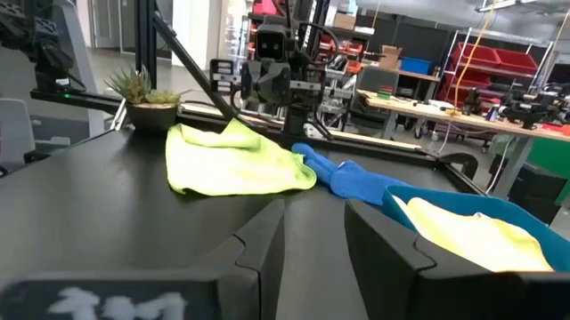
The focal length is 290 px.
Q: lateral offset of the lime green towel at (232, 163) from the end effector's fingertips.
(A) left: 10 centimetres (B) right: 10 centimetres
A: A
Q: whats the distance gripper tips -> the teal bin at (464, 204)
(A) 35 centimetres (B) 20 centimetres
A: A
Q: How far left or right should I steer the arm to line up with the blue cloth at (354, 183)?
(A) right: 10 centimetres (B) left: 10 centimetres
A: A
Q: How far does the blue cloth lie from the point of view of this shot?
(A) 47 centimetres (B) 10 centimetres (C) 22 centimetres (D) 103 centimetres
A: A
